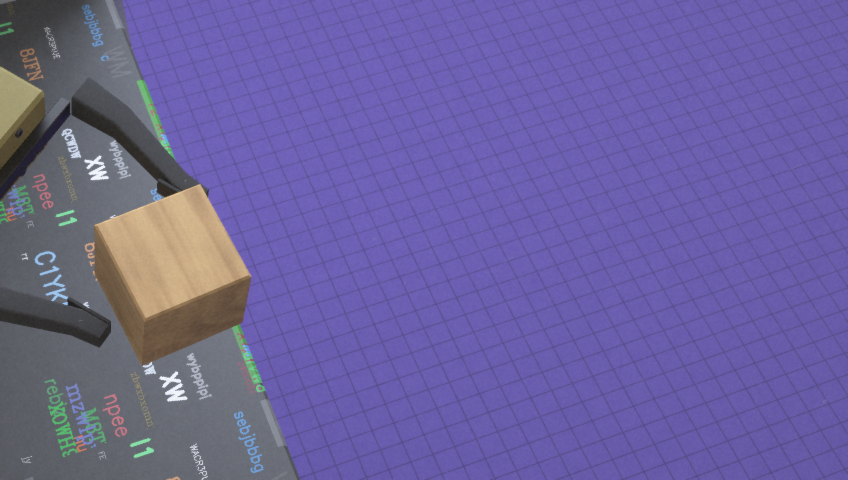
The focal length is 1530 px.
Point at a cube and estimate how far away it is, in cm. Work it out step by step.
Position in the image: (171, 274)
Edge pixels: (143, 206), (201, 340)
Size in the image = √((201 - 143)² + (340 - 206)²) = 146 px
Actual size ≈ 7.6 cm
Distance = focal length × actual size / size in the image = 1530 × 7.6 / 146 = 79.6 cm
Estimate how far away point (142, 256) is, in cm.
73.6
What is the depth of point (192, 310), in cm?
74.1
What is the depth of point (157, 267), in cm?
73.5
